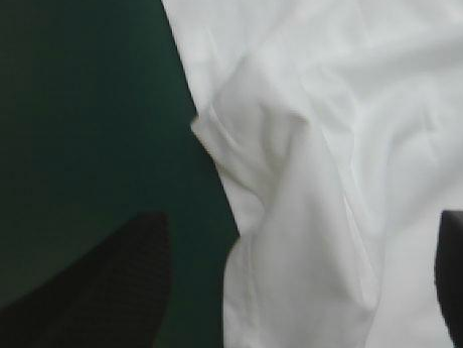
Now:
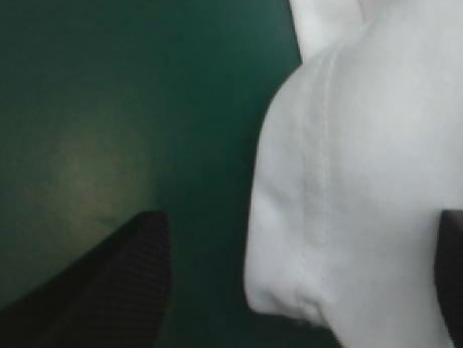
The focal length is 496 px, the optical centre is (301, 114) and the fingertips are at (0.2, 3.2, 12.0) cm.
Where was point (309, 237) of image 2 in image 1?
[249, 323]
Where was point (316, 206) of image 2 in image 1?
[251, 306]
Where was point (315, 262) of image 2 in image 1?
[254, 335]
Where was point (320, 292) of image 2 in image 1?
out of view
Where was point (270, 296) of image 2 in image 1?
out of view
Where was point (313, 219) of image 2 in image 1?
[250, 313]
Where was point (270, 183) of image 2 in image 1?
[230, 298]
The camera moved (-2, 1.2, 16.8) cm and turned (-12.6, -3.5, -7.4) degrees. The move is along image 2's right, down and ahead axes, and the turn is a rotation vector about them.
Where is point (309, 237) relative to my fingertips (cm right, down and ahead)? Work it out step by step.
Match in image 1: (249, 323)
Lens distortion: too large to triangulate
Depth ≈ 13.2 cm
Right of the camera = (x - centre x) · depth / focal length = (309 - 301) · 13.2 / 496 = 0.2 cm
Down from the camera = (y - centre y) · depth / focal length = (237 - 114) · 13.2 / 496 = 3.3 cm
Offset = (right, down, depth) - fingertips = (0.2, 3.3, 13.2) - (0.2, 3.2, 12.0) = (0.0, 0.1, 1.2) cm
Between the fingers? maybe
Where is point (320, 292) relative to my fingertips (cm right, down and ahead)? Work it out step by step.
Match in image 1: out of view, so can't triangulate
Depth ≈ 13.2 cm
Right of the camera = (x - centre x) · depth / focal length = (320 - 301) · 13.2 / 496 = 0.5 cm
Down from the camera = (y - centre y) · depth / focal length = (292 - 114) · 13.2 / 496 = 4.7 cm
Offset = (right, down, depth) - fingertips = (0.5, 4.7, 13.2) - (0.2, 3.2, 12.0) = (0.3, 1.5, 1.2) cm
Between the fingers? no
